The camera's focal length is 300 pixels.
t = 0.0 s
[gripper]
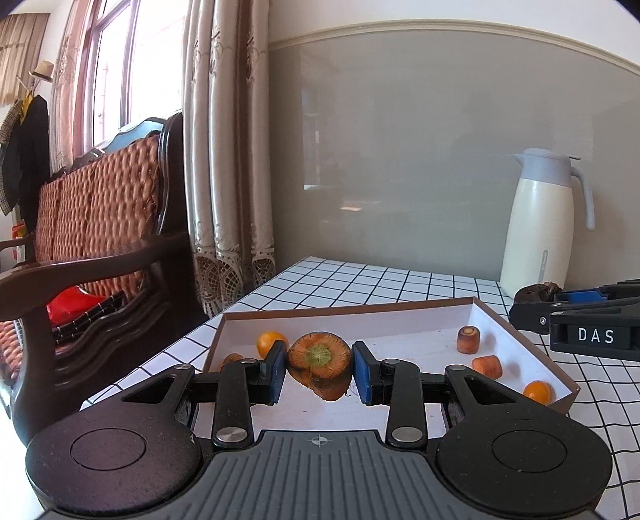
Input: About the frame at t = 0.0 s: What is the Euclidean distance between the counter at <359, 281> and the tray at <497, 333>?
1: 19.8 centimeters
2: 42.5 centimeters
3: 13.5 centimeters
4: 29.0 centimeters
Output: 4
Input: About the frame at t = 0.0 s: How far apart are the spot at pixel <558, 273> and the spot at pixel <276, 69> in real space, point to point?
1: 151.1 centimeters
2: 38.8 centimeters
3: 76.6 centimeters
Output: 3
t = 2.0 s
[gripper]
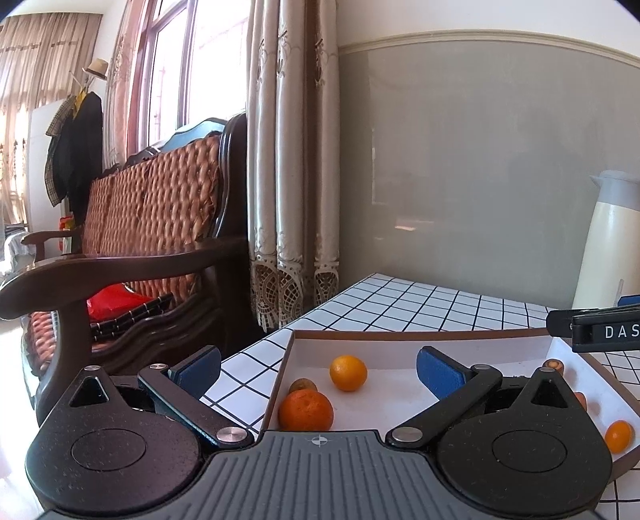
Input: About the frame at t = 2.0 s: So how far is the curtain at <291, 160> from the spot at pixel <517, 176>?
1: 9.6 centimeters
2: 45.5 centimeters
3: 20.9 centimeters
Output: 2
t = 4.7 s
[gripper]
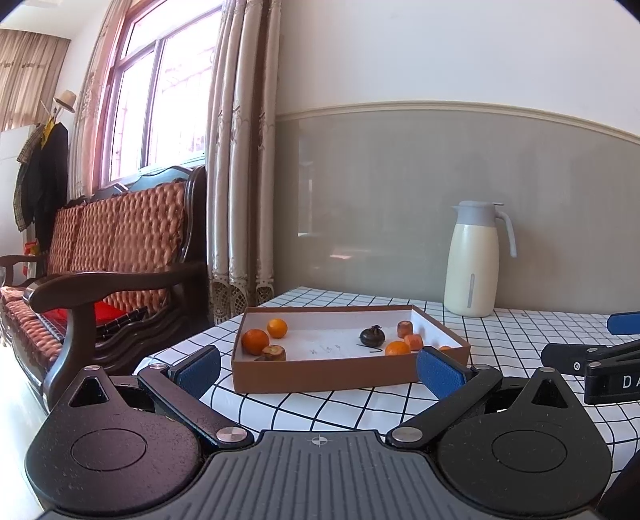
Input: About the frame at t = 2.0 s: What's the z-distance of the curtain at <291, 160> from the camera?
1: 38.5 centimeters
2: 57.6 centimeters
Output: 2
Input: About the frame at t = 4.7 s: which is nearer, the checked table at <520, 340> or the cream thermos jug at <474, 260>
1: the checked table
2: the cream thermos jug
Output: 1
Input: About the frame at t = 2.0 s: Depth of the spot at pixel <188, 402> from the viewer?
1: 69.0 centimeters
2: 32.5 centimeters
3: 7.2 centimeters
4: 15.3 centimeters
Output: 3
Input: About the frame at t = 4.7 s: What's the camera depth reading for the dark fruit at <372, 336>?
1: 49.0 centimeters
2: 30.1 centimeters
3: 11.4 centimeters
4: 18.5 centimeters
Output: 1
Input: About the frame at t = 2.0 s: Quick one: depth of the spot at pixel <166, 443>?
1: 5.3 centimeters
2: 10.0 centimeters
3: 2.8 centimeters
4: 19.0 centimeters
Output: 1
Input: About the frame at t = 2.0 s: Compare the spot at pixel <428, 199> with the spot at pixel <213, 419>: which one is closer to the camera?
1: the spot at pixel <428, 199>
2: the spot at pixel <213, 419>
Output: 2
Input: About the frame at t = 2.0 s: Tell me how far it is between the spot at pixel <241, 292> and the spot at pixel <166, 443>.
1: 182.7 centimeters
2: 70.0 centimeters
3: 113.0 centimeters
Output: 2
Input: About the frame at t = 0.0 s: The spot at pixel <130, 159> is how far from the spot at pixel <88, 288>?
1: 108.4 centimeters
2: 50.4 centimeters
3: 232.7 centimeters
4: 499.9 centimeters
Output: 2
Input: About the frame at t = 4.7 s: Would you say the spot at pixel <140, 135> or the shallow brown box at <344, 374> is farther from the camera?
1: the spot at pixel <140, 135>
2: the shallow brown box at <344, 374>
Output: 1
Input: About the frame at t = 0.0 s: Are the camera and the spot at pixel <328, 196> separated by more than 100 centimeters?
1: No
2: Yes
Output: 1
